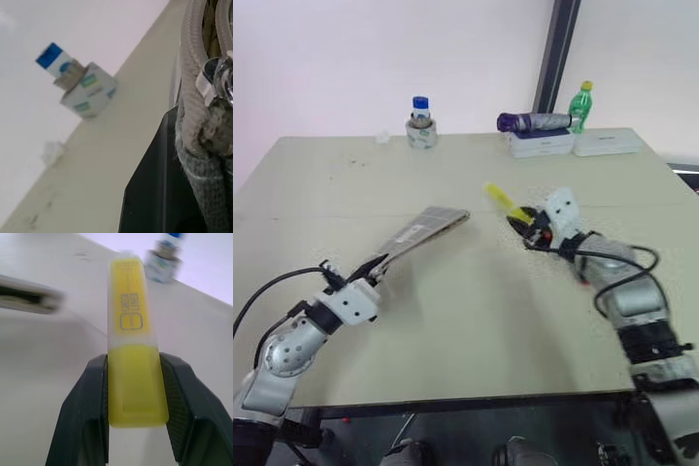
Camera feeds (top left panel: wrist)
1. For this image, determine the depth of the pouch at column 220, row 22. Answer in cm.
8.4
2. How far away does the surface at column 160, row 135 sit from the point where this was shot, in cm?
7.8
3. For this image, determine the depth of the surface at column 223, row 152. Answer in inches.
2.3
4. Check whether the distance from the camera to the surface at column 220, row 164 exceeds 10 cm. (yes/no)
no
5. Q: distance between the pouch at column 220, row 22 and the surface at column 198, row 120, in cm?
3.7
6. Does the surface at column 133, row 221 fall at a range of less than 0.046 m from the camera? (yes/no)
no
